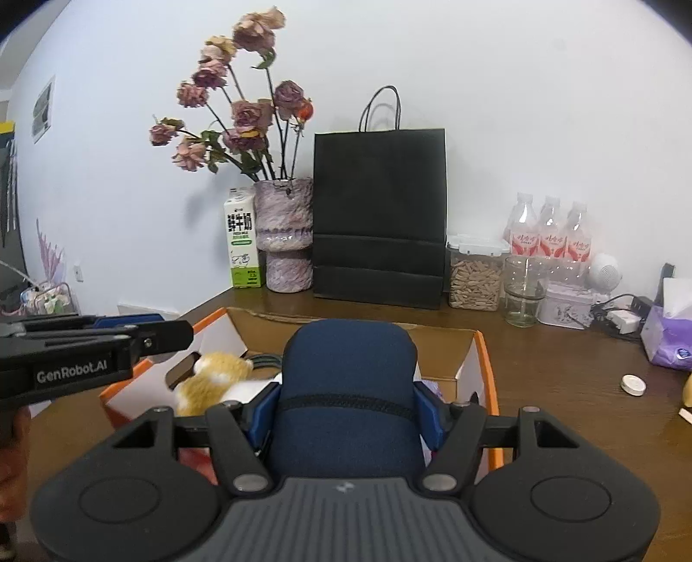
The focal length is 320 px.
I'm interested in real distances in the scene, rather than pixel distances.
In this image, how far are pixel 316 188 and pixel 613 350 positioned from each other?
2.026 feet

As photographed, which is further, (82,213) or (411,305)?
(82,213)

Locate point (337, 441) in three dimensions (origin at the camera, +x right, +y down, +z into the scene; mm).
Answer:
(-3, 44, 103)

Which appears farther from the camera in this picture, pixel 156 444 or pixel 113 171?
pixel 113 171

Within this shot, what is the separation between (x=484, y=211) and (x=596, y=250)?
0.273m

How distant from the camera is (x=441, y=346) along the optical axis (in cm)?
35.8

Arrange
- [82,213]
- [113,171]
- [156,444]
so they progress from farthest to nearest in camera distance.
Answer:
[82,213]
[113,171]
[156,444]

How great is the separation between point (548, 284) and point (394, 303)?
0.989 ft

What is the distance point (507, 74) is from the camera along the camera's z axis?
45.9cm

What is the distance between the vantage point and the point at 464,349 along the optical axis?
35.2 centimetres

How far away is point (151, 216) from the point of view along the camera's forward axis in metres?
0.890

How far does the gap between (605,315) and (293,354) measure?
0.644m

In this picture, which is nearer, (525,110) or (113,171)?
(525,110)

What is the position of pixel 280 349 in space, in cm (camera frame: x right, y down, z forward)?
(-9.0, 5.0, 42.5)

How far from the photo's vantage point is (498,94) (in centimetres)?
48.6

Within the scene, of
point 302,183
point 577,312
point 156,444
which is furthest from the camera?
point 302,183

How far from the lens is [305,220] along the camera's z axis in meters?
0.634

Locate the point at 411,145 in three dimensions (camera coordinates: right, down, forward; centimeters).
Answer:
(11.1, -28.9, 49.5)

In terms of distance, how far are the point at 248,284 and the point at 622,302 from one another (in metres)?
0.871

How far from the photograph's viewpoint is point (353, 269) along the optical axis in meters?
0.614

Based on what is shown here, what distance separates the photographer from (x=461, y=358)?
35.8 cm

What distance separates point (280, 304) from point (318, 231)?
0.163 m

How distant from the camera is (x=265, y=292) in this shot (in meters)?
0.697
